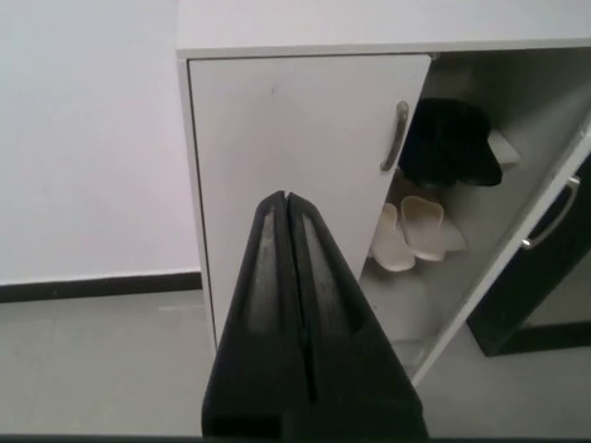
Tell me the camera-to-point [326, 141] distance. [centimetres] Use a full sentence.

Seen from the camera, point [326, 141] lies at a depth of 47.6 cm.

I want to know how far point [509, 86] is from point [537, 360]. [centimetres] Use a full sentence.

The segment joining point [509, 86] and point [537, 360] has a length of 72.9 cm.

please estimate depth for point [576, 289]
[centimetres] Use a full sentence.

The distance between the lens and point [576, 289] is 89.5 cm.

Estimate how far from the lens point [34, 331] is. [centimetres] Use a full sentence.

Point [34, 331] sits 95.1 cm from the camera.

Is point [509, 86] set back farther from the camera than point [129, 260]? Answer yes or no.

No.

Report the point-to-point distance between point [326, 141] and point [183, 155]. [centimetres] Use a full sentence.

Going straight from point [326, 141] to point [183, 155] covers 39.7 cm.

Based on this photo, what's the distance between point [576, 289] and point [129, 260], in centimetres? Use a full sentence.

Measured point to point, point [576, 289] and point [129, 260] are 96.7 cm apart.

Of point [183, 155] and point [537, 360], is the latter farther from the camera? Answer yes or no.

Yes.

